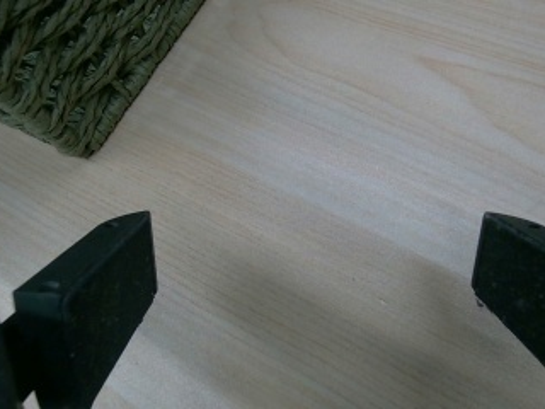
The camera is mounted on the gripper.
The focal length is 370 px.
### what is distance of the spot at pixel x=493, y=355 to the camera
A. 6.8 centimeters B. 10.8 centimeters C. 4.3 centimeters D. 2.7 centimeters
B. 10.8 centimeters

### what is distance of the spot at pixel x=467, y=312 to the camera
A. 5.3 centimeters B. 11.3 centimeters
B. 11.3 centimeters

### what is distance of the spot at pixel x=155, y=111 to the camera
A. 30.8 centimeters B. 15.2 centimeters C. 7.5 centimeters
B. 15.2 centimeters

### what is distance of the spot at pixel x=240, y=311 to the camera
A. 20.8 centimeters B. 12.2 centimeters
B. 12.2 centimeters

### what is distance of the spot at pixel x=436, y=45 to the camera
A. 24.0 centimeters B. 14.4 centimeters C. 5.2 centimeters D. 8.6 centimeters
B. 14.4 centimeters

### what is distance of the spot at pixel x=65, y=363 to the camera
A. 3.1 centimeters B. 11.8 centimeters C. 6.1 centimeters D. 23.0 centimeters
C. 6.1 centimeters

